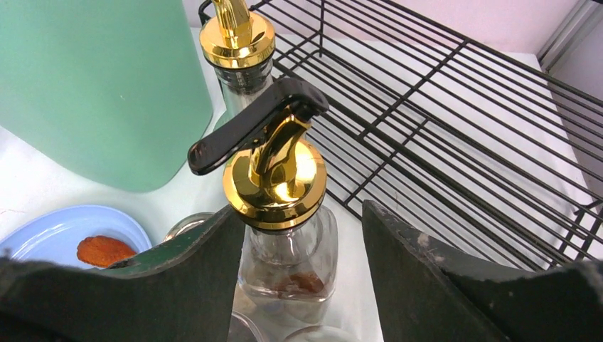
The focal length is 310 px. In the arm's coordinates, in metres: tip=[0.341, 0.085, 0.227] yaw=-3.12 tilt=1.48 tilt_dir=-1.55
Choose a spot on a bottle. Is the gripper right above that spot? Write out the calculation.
Bottle: pixel (275, 170)
Where the gripper would land: (310, 299)
Offset right in the image ≈ -0.005 m
Offset up in the image ≈ -0.017 m, after correcting for the viewing angle (in raw pixels, the point is above the landing spot)
Image right, in the arm's axes = (cos(yaw), sin(yaw)) = (cos(-3.12), sin(-3.12)) = (-1.000, -0.022)
Image up, in the arm's axes = (-sin(yaw), cos(yaw)) = (0.022, -1.000)
Move = offset right × image right + offset up × image up = -0.005 × (-1.000, -0.022) + (-0.017) × (0.022, -1.000) = (0.005, 0.017) m
Target = tip + move = (0.341, 0.085) + (0.005, 0.017) = (0.346, 0.102) m
Distance to move = √(0.005² + 0.017²) = 0.018 m
Lined up (within 0.02 m)? 0.018 < 0.02, so yes
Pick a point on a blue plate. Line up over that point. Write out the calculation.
Blue plate: pixel (47, 239)
Where the gripper would land: (310, 299)
Offset right in the image ≈ -0.306 m
Offset up in the image ≈ 0.064 m
Image right, in the arm's axes = (cos(yaw), sin(yaw)) = (cos(-3.12), sin(-3.12)) = (-1.000, -0.022)
Image up, in the arm's axes = (-sin(yaw), cos(yaw)) = (0.022, -1.000)
Move = offset right × image right + offset up × image up = -0.306 × (-1.000, -0.022) + 0.064 × (0.022, -1.000) = (0.307, -0.057) m
Target = tip + move = (0.341, 0.085) + (0.307, -0.057) = (0.648, 0.028) m
Distance to move = √(0.307² + (-0.057)²) = 0.312 m
Lined up before moving (within 0.02 m)? 0.312 ≥ 0.02, so no
